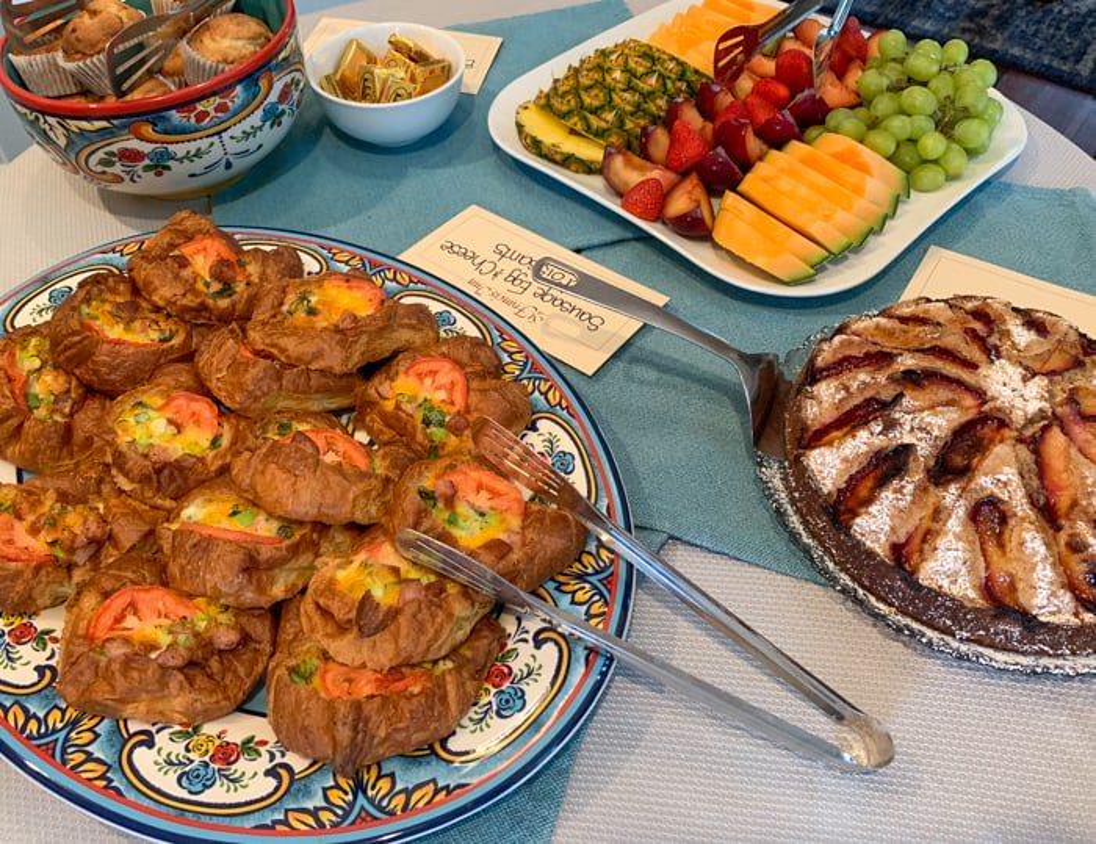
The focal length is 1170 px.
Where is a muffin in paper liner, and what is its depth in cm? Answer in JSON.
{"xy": [221, 44], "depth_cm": 73.1}
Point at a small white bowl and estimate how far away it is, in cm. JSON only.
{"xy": [395, 113], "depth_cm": 82.2}
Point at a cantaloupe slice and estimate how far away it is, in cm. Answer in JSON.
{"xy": [825, 188], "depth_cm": 78.3}
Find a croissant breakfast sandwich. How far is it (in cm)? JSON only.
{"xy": [370, 696], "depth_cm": 53.8}
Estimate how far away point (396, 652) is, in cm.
53.9
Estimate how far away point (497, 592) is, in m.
0.556
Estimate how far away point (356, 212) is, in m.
0.825
